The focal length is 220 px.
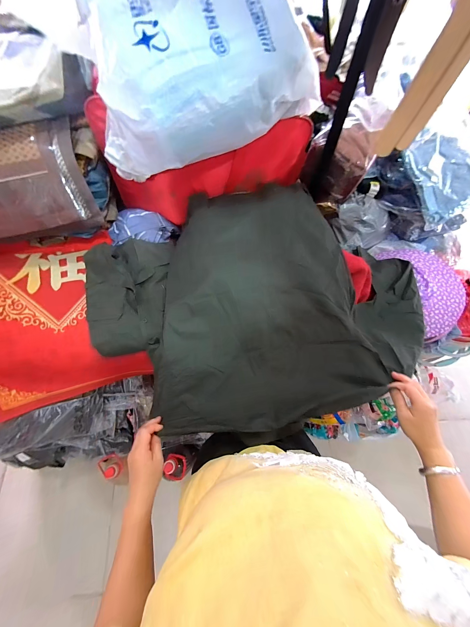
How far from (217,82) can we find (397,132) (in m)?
0.361

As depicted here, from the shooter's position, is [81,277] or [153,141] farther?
[81,277]

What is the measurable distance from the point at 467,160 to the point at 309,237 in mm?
637

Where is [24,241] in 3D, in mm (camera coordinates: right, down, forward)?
(-724, -248, 764)

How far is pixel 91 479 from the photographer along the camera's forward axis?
1.197m

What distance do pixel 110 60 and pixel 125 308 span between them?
1.748 feet

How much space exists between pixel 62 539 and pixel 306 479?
1.600 metres

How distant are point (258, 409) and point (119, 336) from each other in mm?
456

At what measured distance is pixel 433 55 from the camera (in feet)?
1.104

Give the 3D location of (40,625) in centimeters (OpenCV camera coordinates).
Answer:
(-89.9, 144.2, 102.9)

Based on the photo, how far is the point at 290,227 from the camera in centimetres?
58.1

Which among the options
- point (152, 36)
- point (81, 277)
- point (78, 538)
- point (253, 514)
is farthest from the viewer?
point (78, 538)

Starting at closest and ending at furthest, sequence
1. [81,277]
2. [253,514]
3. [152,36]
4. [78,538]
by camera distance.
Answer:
1. [253,514]
2. [152,36]
3. [81,277]
4. [78,538]

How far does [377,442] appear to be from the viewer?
3.641 feet

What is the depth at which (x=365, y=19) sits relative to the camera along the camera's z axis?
40.6cm

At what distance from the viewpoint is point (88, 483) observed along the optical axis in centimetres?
118.8

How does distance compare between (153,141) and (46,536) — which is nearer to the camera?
(153,141)

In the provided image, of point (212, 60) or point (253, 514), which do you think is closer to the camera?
point (253, 514)

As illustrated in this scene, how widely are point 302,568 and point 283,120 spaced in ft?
2.585

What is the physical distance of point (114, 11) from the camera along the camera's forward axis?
44.7 cm

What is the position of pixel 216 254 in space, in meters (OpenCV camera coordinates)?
(-0.048, -0.153, 0.578)

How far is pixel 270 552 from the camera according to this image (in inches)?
7.99

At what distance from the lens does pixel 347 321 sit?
1.834 ft
